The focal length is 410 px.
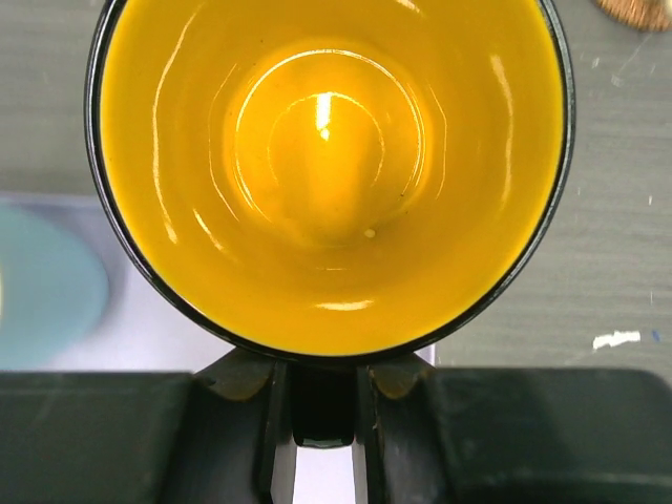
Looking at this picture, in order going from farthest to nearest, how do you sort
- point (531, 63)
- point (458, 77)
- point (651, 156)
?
point (651, 156) > point (458, 77) > point (531, 63)

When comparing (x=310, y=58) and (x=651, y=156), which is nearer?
(x=310, y=58)

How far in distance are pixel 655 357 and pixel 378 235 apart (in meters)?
0.239

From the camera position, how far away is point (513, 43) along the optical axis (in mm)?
88

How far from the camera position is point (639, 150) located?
0.264 m

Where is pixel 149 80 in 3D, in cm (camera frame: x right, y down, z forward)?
(-4.1, -4.0, 9.4)

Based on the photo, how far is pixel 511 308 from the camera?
253 mm

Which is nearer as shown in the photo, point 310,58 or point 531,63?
point 531,63

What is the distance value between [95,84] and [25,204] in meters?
0.200

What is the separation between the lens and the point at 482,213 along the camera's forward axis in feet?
0.320

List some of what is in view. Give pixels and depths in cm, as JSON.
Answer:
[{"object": "orange-yellow cup", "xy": [331, 167], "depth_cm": 12.8}]

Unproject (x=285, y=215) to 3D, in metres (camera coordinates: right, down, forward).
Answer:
(-0.014, -0.013, 0.129)

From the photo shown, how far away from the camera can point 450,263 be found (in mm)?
97

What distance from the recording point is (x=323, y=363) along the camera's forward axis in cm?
8.7

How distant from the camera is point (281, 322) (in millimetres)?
93

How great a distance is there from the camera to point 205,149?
116 millimetres

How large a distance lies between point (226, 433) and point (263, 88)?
0.341 ft

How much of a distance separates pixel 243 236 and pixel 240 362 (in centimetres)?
4.2
